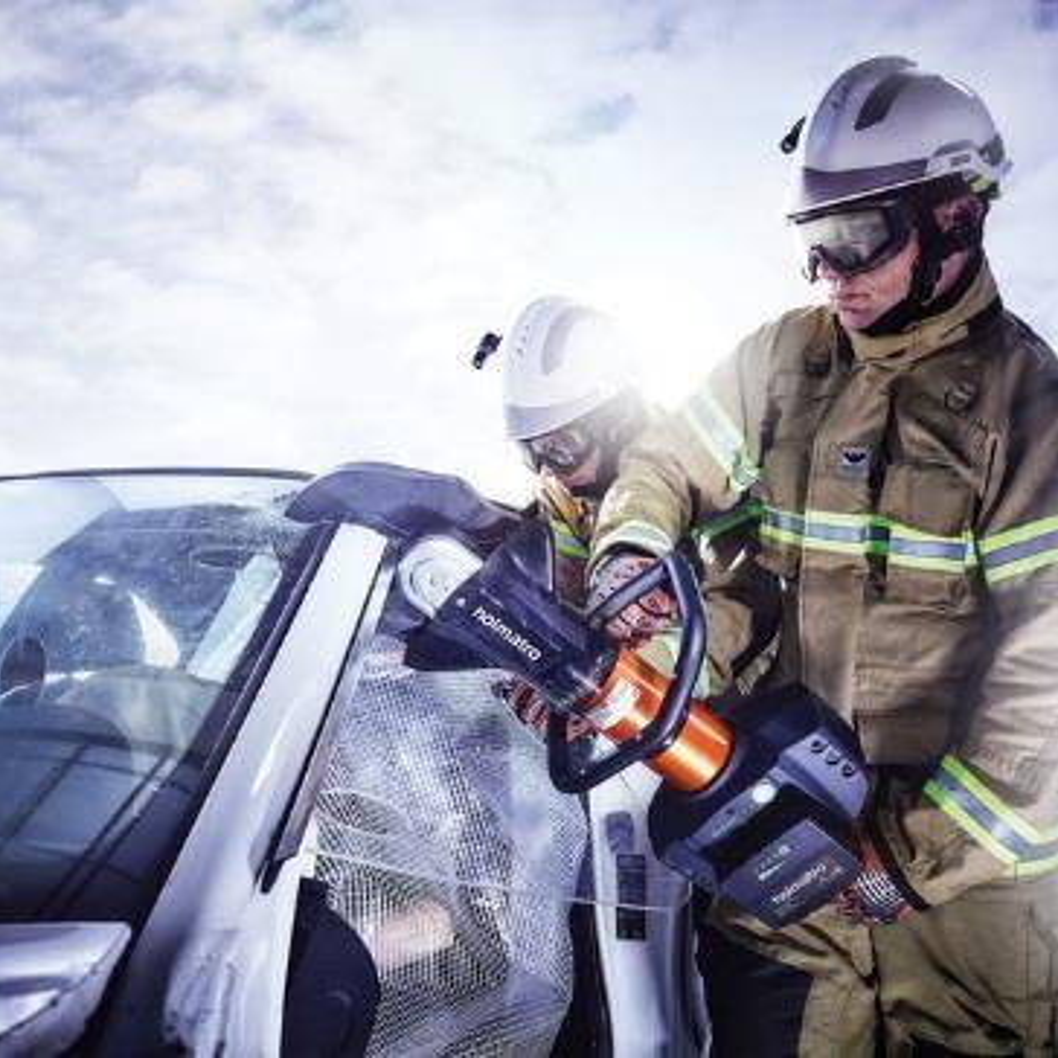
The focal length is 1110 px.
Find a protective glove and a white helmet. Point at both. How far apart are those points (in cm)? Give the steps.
Protective glove: at (640, 608), depth: about 153.9 cm
White helmet: at (893, 138), depth: about 166.3 cm
Difference in the image plane: about 80.3 cm
Depth difference = 166.3 - 153.9 = 12.4 cm
Total distance = sqrt(difference in the image plane^2 + depth difference^2) = sqrt(80.3^2 + 12.4^2) = 81.3 cm
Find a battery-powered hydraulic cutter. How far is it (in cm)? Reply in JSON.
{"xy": [710, 762], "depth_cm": 131.8}
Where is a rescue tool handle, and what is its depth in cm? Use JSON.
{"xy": [675, 693], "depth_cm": 119.5}
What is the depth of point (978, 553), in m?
1.549
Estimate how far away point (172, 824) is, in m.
1.134
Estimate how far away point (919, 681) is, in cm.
156.8
